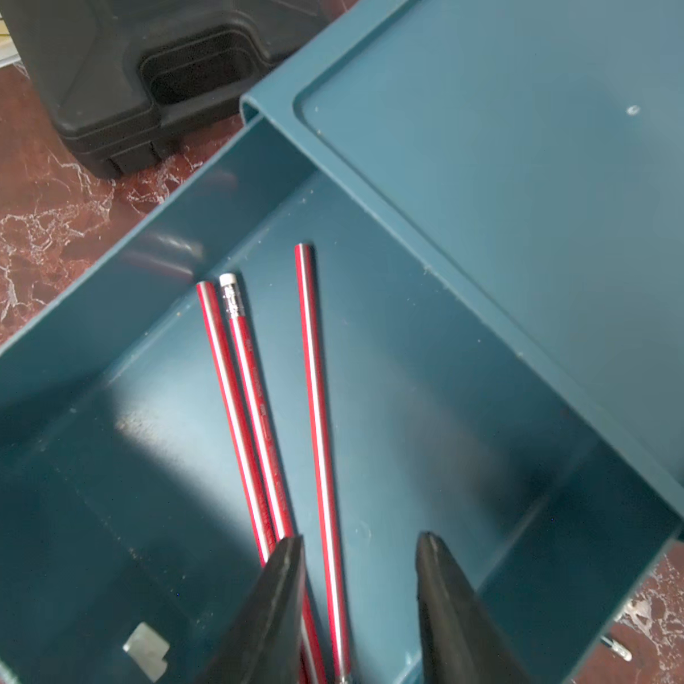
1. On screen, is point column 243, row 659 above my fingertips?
no
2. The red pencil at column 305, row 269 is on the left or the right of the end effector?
left
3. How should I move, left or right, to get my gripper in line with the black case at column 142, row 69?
left
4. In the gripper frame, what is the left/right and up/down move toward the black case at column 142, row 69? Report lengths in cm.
17.1 left; 12.8 up
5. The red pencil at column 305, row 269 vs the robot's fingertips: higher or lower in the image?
higher
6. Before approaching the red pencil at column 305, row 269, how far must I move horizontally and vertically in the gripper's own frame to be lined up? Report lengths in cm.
2.6 left; 3.5 up
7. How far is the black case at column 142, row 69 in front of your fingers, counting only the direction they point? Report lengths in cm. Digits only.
28.8
